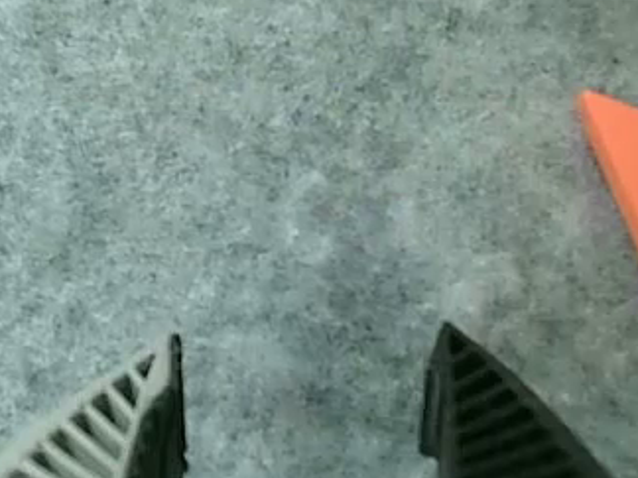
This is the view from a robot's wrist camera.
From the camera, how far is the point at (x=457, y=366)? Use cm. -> Roughly 12.8 cm
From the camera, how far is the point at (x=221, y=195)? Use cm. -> Roughly 17.5 cm
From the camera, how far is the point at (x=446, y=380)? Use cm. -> Roughly 12.6 cm
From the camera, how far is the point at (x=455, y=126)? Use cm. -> Roughly 17.4 cm
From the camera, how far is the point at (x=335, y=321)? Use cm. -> Roughly 16.7 cm
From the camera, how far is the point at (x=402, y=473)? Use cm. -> Roughly 16.0 cm
